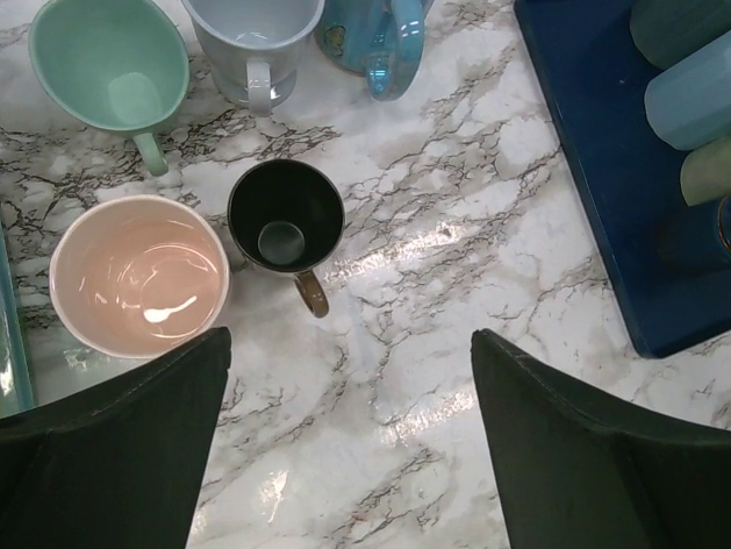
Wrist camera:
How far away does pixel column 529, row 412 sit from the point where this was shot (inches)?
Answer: 3.8
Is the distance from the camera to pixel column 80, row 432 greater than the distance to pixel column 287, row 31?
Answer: No.
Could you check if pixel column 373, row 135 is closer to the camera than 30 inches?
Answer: Yes.
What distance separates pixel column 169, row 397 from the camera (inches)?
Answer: 4.2
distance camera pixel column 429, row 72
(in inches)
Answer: 15.6
